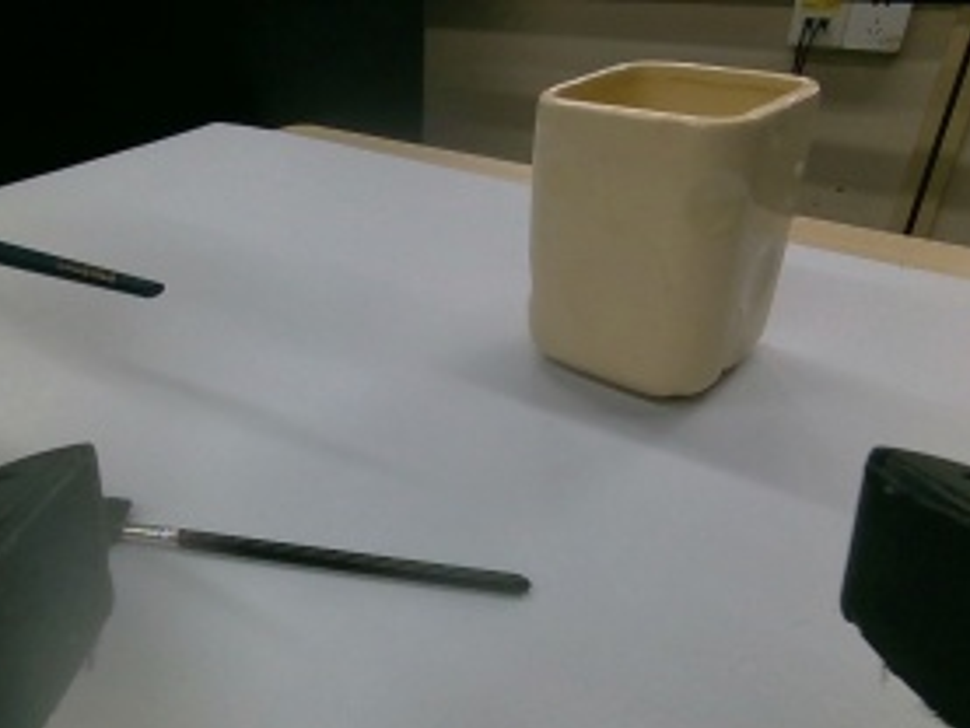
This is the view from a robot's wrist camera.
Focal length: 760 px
required jaw opening for the cup (cm)	9.7
the cup maximum length (cm)	13.8
